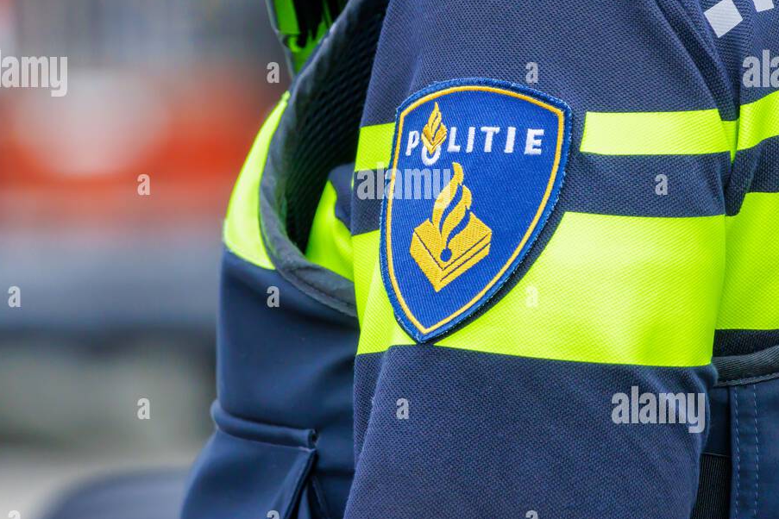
The actual distance between the high-visibility yellow strip seen at column 593, row 296 and the police patch seen at column 466, row 195 is close to 0.07m.
Point column 734, row 199 lies at a distance from the uniform sleeve seen at column 590, row 281 of about 0.08m.
The depth at the police patch seen at column 466, row 195 is 0.78m.
The high-visibility yellow strip seen at column 593, row 296 lies at roughly 0.76m from the camera.
The camera is separated from point column 769, row 427 by 0.82m.
From where the picture was taken, the uniform sleeve seen at column 590, row 281 is about 0.76m away.
From the lens, point column 547, row 144 is about 0.78m away.
